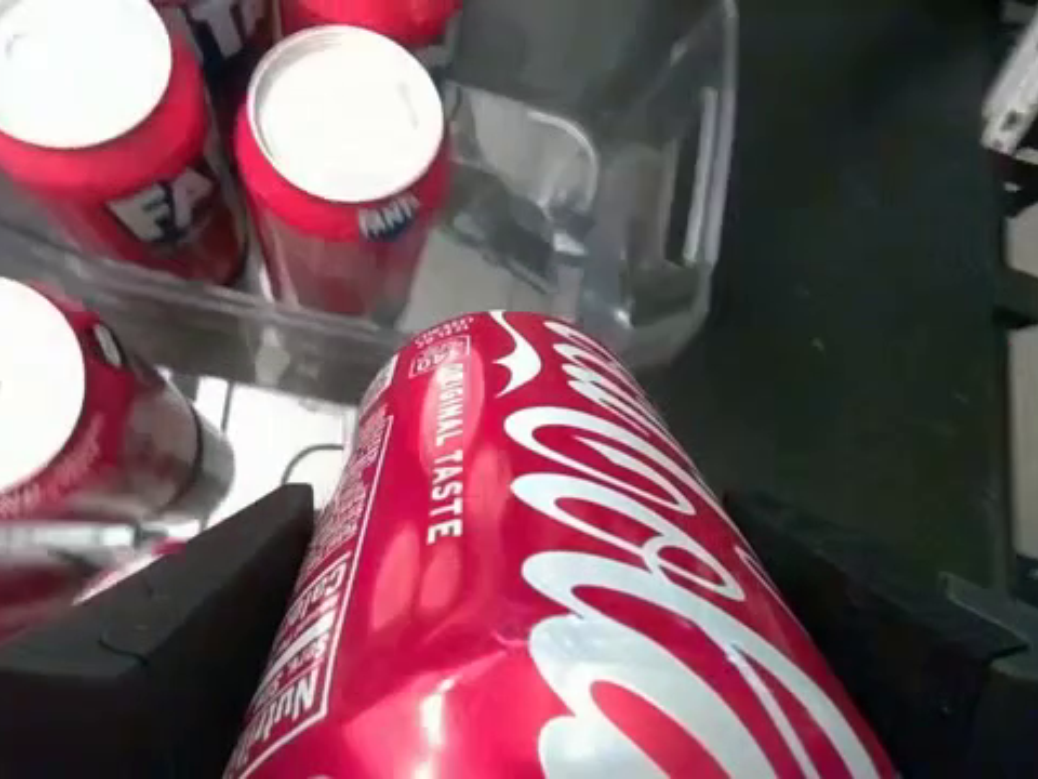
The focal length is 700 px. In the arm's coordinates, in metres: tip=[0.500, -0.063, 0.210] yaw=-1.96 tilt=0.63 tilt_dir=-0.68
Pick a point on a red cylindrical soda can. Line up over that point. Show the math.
Red cylindrical soda can: pixel (571, 585)
Where the gripper would land: (533, 519)
Gap right in the image: about -0.010 m (measured parallel to the ground, though from here the point appears right of the landing spot)
Gap up in the image: about -0.010 m
Image right, in the arm's axes = (cos(yaw), sin(yaw)) = (cos(-1.96), sin(-1.96)) = (-0.379, -0.925)
Image up, in the arm's axes = (-sin(yaw), cos(yaw)) = (0.925, -0.379)
Move = gap right * image right + gap up * image up = -0.010 * (-0.379, -0.925) + (-0.010) * (0.925, -0.379) = (-0.005, 0.013) m
New position = tip + move = (0.500, -0.063) + (-0.005, 0.013) = (0.495, -0.050) m
Length of the move = sqrt((-0.005)^2 + 0.013^2) = 0.014 m
Lined up before the move (within 0.02 m)? 0.014 < 0.02, so yes
